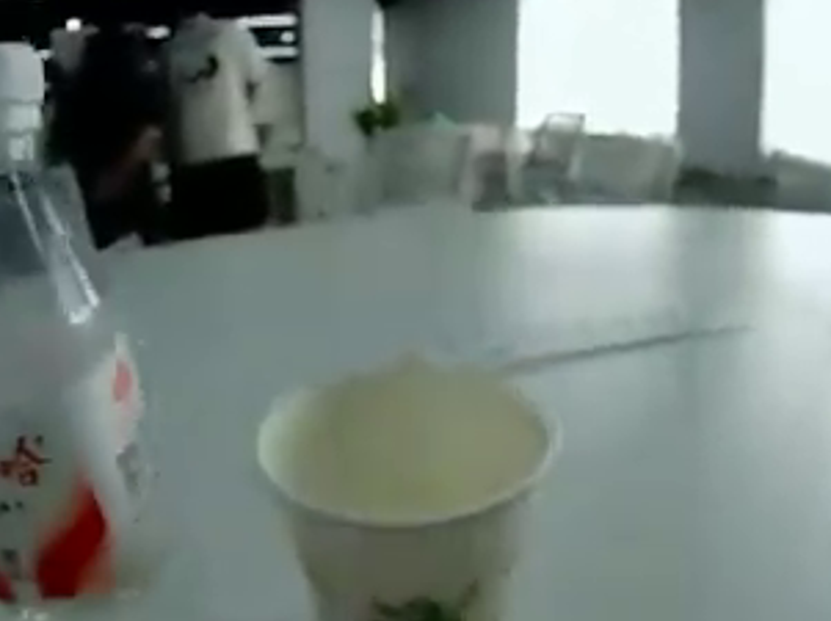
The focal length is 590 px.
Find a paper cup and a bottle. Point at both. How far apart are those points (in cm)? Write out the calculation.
Paper cup: pixel (407, 523), depth: about 11.1 cm
Bottle: pixel (28, 412), depth: about 8.8 cm
Difference across the image: about 7.2 cm
Depth difference = 11.1 - 8.8 = 2.3 cm
Straight-line distance = sqrt(difference across the image^2 + depth difference^2) = sqrt(7.2^2 + 2.3^2) = 7.6 cm
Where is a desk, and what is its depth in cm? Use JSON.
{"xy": [697, 302], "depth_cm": 50.3}
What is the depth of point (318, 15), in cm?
456.8
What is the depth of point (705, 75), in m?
2.475
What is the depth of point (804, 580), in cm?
18.6
